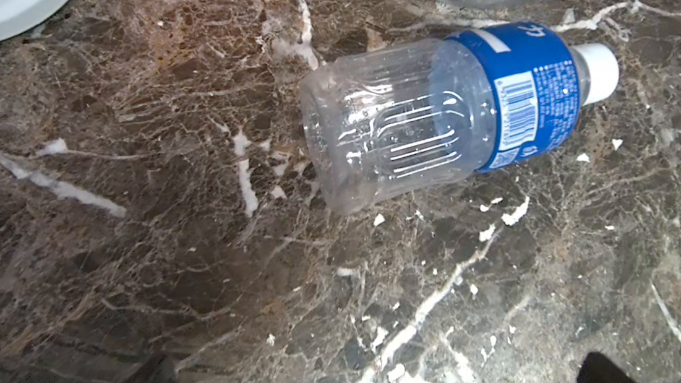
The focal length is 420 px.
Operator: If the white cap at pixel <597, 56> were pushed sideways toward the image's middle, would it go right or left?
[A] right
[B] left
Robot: [B] left
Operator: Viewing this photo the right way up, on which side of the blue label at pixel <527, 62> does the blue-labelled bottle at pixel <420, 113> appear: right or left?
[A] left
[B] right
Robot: [A] left
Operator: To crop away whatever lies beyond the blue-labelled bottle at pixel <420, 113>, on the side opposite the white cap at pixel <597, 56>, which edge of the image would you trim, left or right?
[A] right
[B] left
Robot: [B] left
